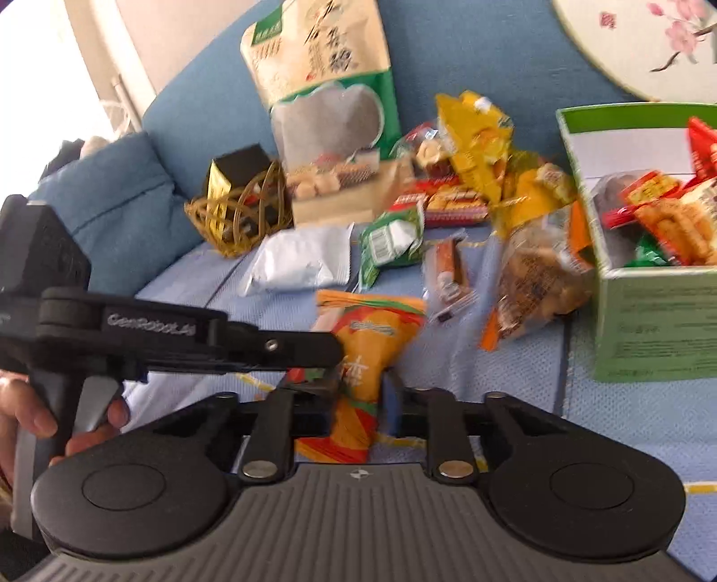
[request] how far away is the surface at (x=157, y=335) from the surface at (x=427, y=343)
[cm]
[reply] 13.7
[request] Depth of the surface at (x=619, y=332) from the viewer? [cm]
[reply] 9.9
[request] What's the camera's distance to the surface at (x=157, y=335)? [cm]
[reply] 9.7
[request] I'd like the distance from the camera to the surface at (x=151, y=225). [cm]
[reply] 47.9
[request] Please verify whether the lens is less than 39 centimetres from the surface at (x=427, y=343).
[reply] yes
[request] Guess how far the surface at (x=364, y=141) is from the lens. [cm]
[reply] 29.2
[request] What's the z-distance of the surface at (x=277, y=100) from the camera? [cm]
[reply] 30.0
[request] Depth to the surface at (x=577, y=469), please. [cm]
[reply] 4.9
